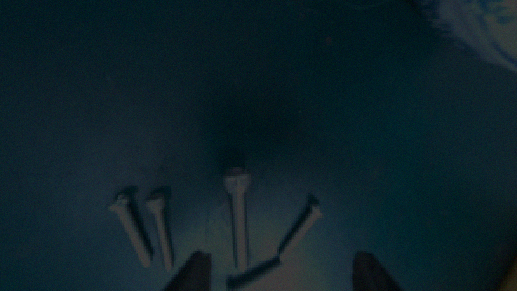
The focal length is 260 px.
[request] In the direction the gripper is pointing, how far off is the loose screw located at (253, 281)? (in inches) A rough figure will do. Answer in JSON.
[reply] {"answer_in": 1}
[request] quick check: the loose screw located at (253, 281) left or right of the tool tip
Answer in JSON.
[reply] {"answer": "left"}
